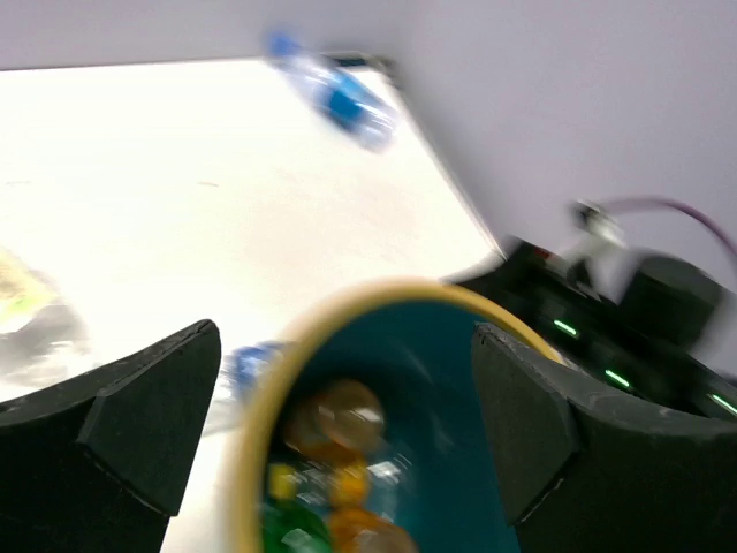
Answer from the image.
(1) the tiny green light at (561, 325) less than 500 millimetres from the end effector fingertips
True or false?
Solution: true
(2) how much left or right till im lined up with the green bottle at (293, 529)
Measure in mm.
Solution: 47 to the left
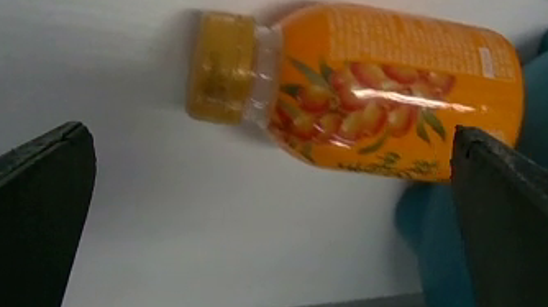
(3) the bottle at (361, 89) less than 200 millimetres from the end effector fingertips
True or false?
Solution: true
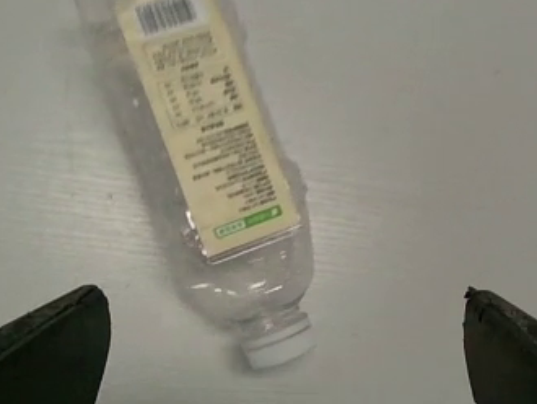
(4) the white cap at (277, 347) less than 100 millimetres from the end effector fingertips
True or false?
Solution: false
